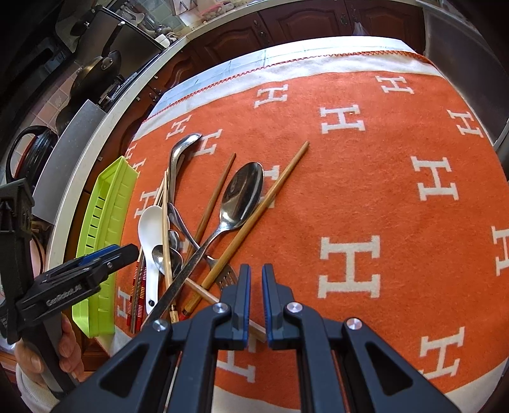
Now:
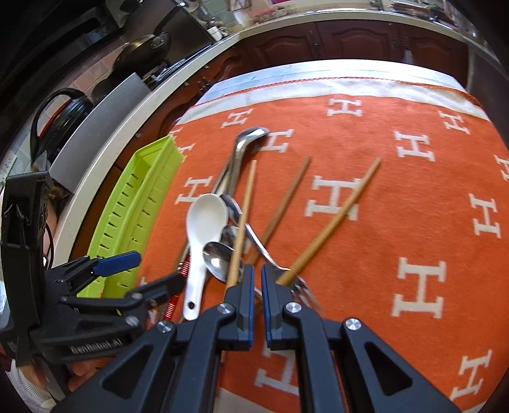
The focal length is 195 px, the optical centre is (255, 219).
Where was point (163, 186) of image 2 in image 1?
[123, 204]
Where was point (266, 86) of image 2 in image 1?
[204, 88]
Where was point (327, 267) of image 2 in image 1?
[249, 255]
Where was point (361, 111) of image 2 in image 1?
[287, 95]
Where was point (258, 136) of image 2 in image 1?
[190, 143]
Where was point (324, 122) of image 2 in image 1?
[251, 115]
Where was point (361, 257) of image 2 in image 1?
[280, 242]
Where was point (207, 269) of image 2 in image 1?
[159, 271]
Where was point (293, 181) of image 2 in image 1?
[219, 180]
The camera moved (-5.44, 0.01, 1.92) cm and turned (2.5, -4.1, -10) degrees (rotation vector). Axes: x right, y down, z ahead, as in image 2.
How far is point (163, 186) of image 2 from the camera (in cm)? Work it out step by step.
Same point in image 1: (123, 204)
Lens distortion: too large to triangulate
Estimated depth ≈ 26.4 cm
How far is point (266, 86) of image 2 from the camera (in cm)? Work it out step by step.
Same point in image 1: (204, 88)
Lens distortion: too large to triangulate
Estimated depth ≈ 32.3 cm
